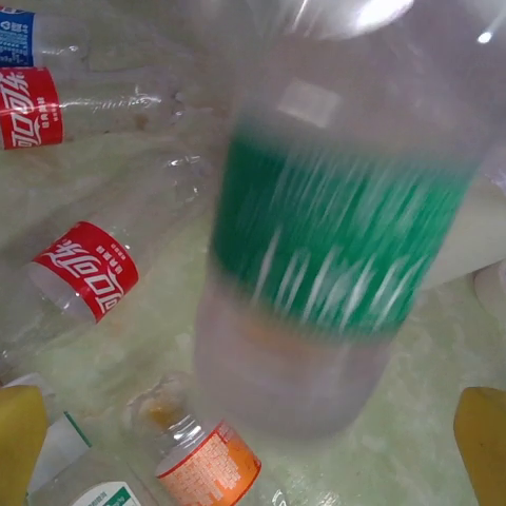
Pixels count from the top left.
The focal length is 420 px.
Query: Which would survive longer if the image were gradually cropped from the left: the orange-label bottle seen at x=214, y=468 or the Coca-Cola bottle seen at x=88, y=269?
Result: the orange-label bottle
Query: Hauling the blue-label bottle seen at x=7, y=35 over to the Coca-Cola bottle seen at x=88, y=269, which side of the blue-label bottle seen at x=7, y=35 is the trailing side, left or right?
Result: left
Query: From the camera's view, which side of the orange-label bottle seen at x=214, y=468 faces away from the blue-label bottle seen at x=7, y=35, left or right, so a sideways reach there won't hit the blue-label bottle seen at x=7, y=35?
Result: right
